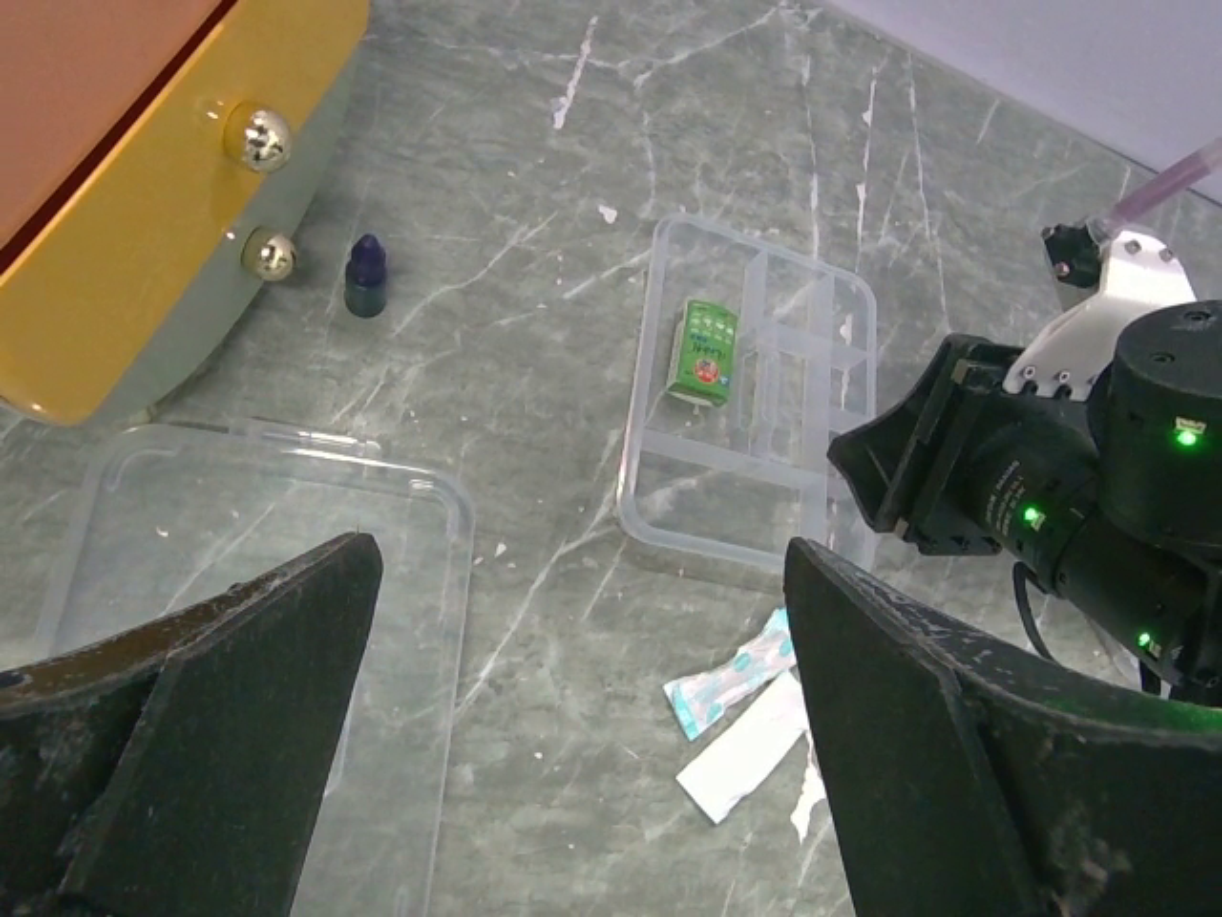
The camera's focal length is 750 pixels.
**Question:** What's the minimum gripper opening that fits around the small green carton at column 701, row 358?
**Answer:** 3.5 centimetres

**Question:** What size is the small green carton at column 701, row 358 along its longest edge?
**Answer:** 6.0 centimetres

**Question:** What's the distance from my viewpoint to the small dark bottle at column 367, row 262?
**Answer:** 35.3 centimetres

